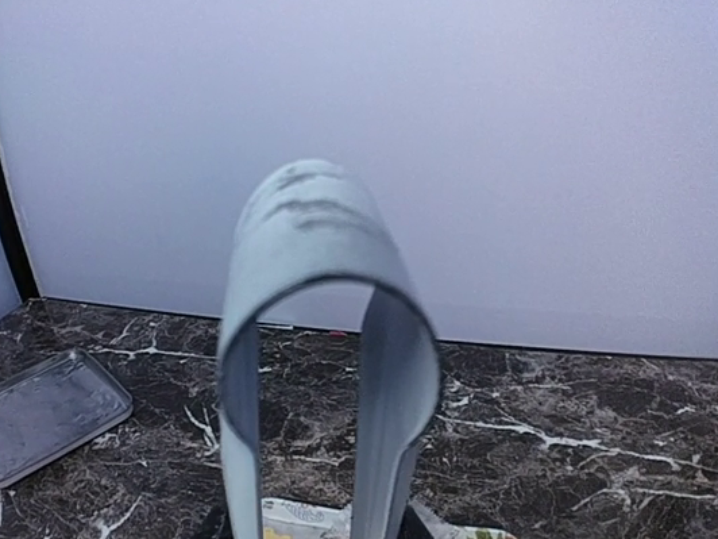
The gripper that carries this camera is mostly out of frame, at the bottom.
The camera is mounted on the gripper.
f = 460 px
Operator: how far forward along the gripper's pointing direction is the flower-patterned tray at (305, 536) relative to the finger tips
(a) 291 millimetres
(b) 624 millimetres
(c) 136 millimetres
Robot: (c)
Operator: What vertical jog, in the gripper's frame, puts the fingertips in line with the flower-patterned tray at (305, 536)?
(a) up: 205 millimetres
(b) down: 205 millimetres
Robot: (b)
